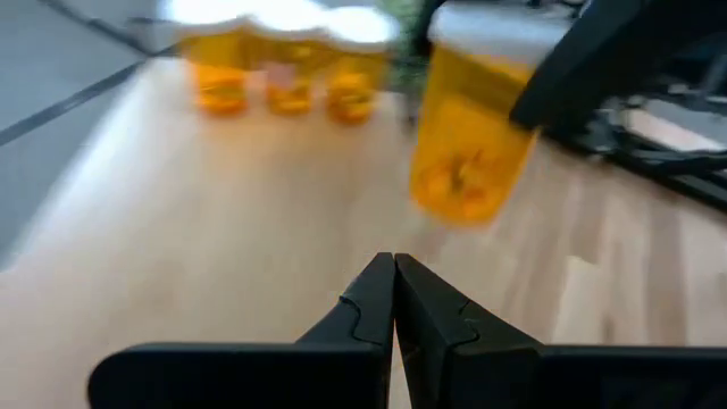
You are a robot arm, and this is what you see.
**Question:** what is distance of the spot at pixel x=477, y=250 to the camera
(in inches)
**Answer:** 15.8 in

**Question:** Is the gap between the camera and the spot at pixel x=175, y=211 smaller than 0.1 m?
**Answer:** No

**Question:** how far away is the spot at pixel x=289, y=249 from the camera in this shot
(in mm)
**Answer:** 204 mm

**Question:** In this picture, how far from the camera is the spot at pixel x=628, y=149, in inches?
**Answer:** 20.1 in

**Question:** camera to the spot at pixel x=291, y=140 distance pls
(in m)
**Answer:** 0.250 m

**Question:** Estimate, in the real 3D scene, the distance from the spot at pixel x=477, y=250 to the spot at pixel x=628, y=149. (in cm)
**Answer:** 29.9 cm

